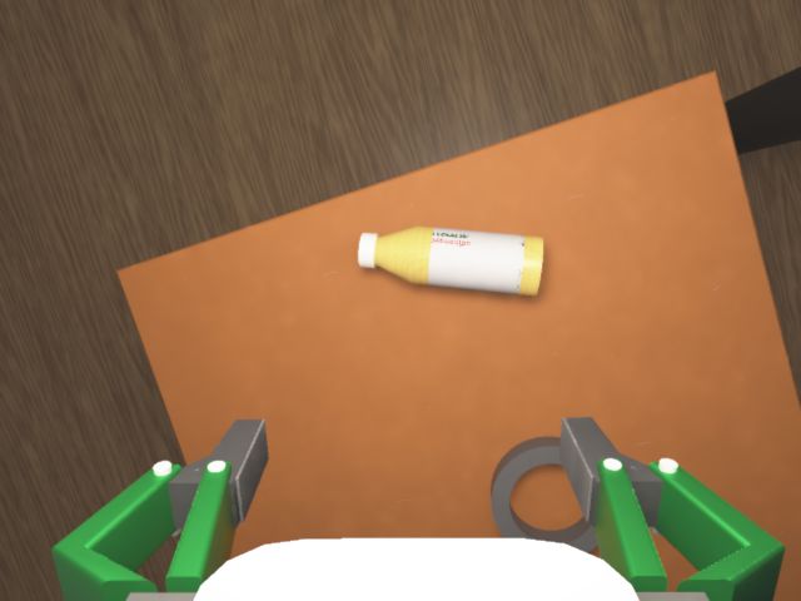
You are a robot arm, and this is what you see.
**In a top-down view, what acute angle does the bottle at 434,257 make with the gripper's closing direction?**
roughly 6 degrees

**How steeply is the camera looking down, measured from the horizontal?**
roughly 79 degrees

